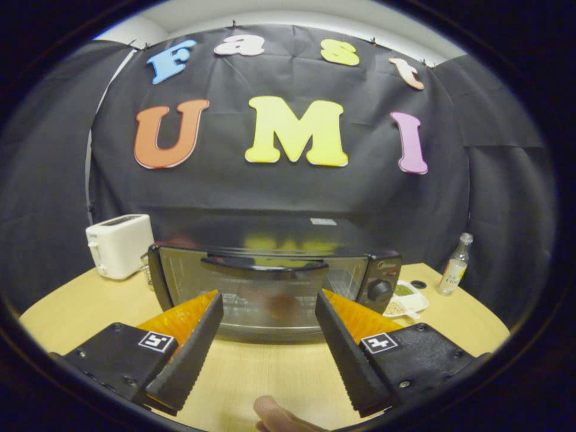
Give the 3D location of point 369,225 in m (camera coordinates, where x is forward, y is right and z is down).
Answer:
(0.652, 0.296, 0.039)

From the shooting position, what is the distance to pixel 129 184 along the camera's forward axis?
1.754ft

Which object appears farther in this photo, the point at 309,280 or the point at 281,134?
the point at 281,134

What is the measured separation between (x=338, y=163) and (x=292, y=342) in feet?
1.95

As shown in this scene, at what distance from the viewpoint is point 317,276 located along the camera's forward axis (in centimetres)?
21.5

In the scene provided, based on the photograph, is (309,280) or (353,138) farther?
(353,138)

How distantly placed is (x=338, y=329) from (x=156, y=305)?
40.3cm

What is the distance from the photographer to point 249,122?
1.896ft

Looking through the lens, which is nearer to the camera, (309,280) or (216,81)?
(309,280)

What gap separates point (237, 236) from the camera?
27.4 centimetres

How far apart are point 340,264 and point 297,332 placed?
0.489ft

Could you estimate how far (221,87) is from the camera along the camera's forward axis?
543 mm

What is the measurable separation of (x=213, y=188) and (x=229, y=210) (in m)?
0.10

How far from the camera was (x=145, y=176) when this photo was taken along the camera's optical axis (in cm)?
54.4

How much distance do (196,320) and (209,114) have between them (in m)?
0.71

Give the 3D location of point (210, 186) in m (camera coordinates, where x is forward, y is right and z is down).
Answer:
(0.582, -0.249, -0.112)

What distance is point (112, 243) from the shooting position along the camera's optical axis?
1.055ft

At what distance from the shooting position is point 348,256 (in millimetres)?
216

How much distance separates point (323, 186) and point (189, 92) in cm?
67.5

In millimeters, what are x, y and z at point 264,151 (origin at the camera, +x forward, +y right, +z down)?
(593, -74, -241)

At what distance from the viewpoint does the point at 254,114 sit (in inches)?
22.74
